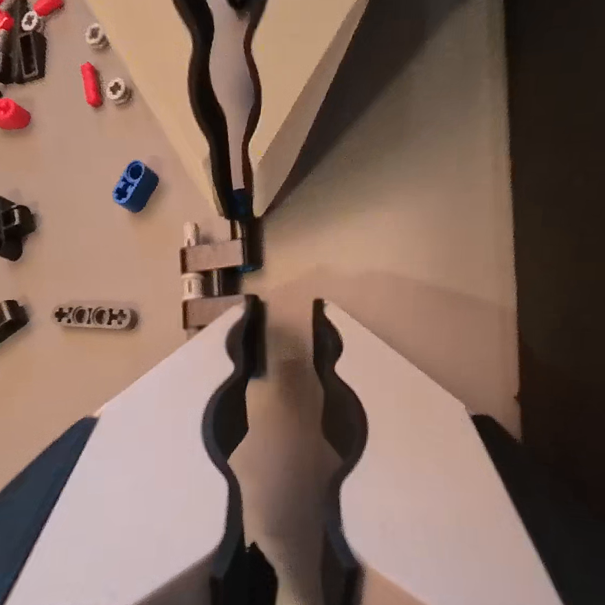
[INFO] the spot at pixel (x=318, y=150) camera depth: 0.168m
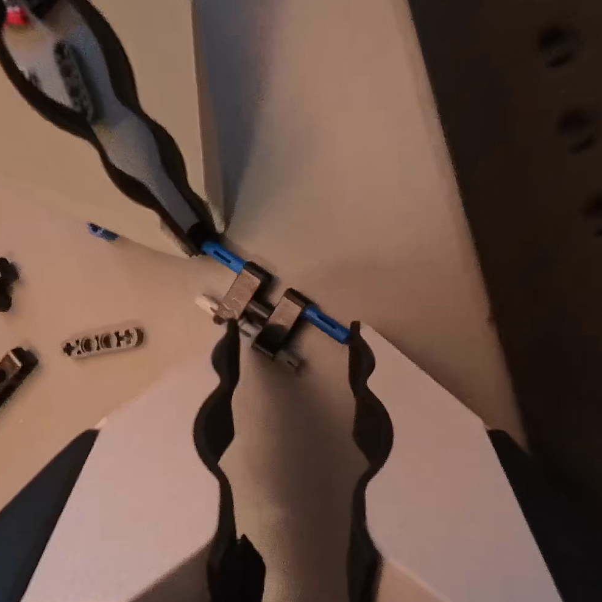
[INFO] the spot at pixel (x=186, y=496) camera depth: 0.075m
